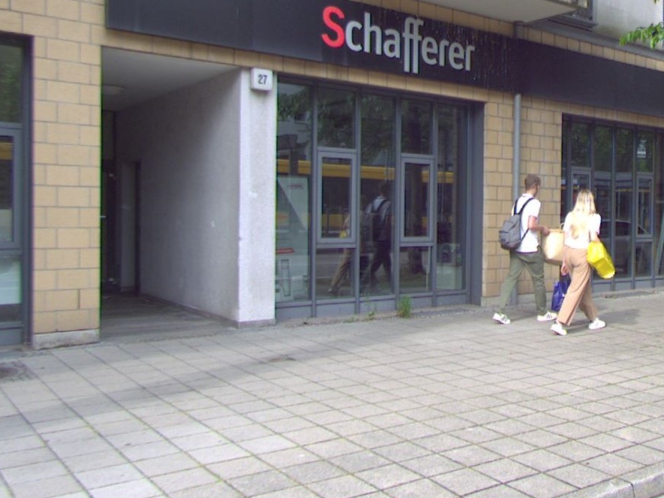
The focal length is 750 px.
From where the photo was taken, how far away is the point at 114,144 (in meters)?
13.6

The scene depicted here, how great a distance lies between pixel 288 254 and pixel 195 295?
4.73ft

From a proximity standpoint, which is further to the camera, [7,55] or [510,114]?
[510,114]

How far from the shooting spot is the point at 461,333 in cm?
865

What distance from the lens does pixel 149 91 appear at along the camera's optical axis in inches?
447

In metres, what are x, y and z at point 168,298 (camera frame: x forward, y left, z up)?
(11.34, 2.26, -0.67)

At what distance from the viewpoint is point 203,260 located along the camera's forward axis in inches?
399

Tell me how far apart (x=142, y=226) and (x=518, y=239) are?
606 cm

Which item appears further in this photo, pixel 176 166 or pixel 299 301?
pixel 176 166

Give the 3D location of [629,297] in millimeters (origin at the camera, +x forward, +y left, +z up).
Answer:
(11887, -4964, -794)

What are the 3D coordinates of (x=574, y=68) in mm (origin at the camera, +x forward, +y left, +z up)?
(11506, -3898, 2812)

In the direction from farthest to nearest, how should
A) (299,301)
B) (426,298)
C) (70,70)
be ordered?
1. (426,298)
2. (299,301)
3. (70,70)

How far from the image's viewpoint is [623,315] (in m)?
9.87

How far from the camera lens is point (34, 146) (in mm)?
7963

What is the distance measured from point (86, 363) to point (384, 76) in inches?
196

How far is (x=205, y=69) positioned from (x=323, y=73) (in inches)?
54.6

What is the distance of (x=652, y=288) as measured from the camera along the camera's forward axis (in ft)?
43.1

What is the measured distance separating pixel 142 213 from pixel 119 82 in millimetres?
2353

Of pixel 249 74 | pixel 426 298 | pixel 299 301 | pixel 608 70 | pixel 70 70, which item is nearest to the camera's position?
pixel 70 70

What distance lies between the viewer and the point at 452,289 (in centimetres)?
1104

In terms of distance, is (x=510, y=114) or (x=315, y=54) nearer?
(x=315, y=54)

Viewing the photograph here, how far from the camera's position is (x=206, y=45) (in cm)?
870

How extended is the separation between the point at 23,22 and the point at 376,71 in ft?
13.2
